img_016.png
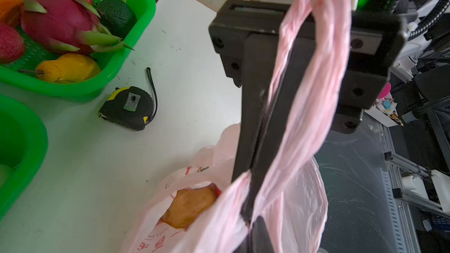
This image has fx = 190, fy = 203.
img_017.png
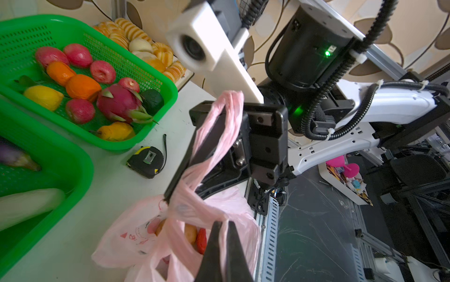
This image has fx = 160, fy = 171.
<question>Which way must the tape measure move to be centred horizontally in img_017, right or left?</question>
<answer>Right.</answer>
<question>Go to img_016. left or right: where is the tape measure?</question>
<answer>Left.</answer>
